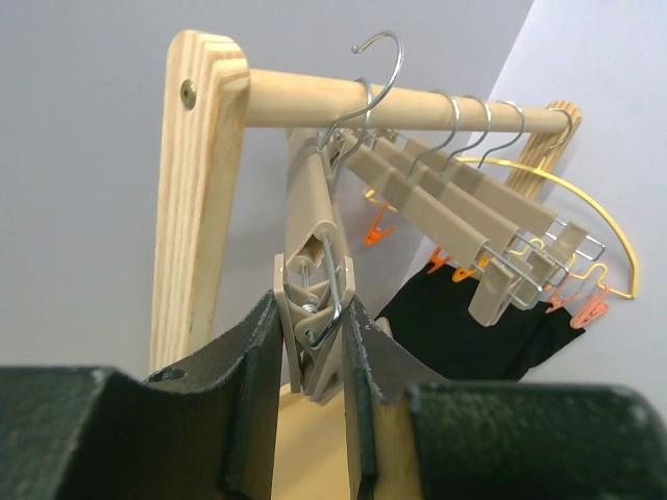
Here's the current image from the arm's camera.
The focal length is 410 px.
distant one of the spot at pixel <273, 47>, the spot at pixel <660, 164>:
the spot at pixel <660, 164>
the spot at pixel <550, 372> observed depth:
68.4 cm
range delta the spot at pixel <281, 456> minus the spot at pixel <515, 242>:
21.3 cm
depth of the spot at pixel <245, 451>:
7.8 cm
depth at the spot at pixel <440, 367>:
69.3 cm
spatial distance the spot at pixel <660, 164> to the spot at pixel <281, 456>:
68.1 cm
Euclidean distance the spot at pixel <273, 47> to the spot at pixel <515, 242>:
30.5 cm
